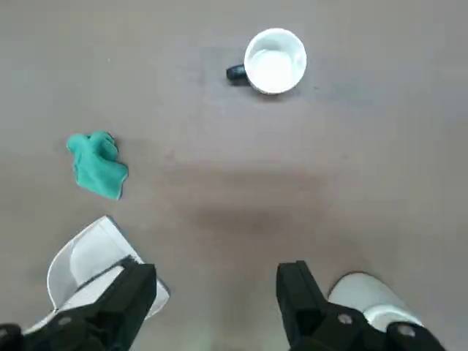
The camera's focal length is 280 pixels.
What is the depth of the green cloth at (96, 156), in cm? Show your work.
Real size ≈ 12.0 cm
Endpoints: (91, 134), (107, 197)
Size in the image = √((107 − 91)² + (197 − 134)²) = 65 px
Distance from the camera = focal length × real size / size in the image = 280 × 12.0 / 65 = 51.7 cm
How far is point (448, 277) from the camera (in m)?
0.604
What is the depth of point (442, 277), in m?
0.604
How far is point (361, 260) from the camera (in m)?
0.597
